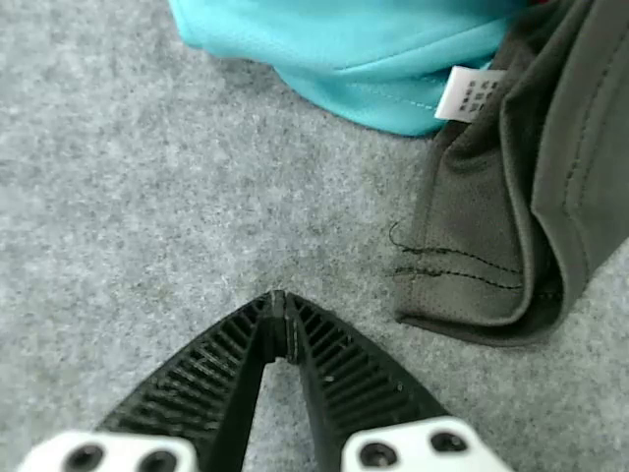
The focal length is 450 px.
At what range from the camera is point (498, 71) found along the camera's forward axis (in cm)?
12.9

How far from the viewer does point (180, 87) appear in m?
0.154

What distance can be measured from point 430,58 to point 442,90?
0.011 m

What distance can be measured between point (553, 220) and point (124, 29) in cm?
15.3

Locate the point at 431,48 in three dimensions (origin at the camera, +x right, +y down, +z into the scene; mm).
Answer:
(38, -53, 131)

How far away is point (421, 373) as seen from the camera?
14.3 cm

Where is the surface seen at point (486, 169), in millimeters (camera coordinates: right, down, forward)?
(58, -19, 140)

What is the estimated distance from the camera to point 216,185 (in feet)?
0.497

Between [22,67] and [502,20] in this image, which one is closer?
[502,20]

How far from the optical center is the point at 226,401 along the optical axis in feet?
0.291

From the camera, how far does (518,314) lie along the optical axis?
133 mm

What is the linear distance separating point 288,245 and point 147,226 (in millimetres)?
48

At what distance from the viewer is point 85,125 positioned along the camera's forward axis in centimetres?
15.5

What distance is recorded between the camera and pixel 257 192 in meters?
0.151

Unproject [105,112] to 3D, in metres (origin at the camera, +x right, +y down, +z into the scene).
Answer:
(-0.068, -0.041, 0.155)

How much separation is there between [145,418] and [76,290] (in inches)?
3.22

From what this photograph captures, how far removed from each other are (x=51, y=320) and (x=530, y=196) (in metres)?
0.156

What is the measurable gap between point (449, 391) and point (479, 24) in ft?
0.364

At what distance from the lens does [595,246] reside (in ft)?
0.441
